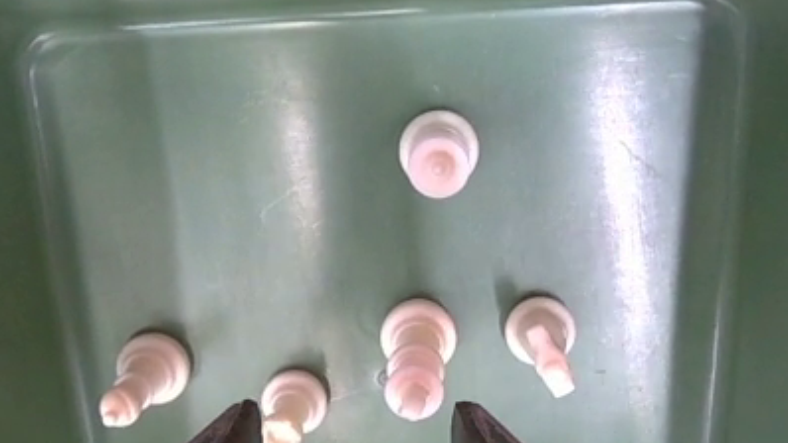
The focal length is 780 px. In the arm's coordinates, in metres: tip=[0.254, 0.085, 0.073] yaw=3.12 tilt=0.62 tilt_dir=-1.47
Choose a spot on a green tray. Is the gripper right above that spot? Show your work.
Green tray: pixel (105, 163)
Where the gripper would land: (378, 339)
Offset right in the picture: about -0.071 m
Offset up in the picture: about 0.043 m
Picture right, in the arm's axes = (cos(yaw), sin(yaw)) = (cos(3.12), sin(3.12)) = (-1.000, 0.022)
Picture up, in the arm's axes = (-sin(yaw), cos(yaw)) = (-0.022, -1.000)
Move = offset right * picture right + offset up * picture up = -0.071 * (-1.000, 0.022) + 0.043 * (-0.022, -1.000) = (0.070, -0.045) m
Target = tip + move = (0.254, 0.085) + (0.070, -0.045) = (0.324, 0.040) m
Distance to move = sqrt(0.070^2 + (-0.045)^2) = 0.083 m
Lined up (within 0.02 m)? 0.083 >= 0.02, so no
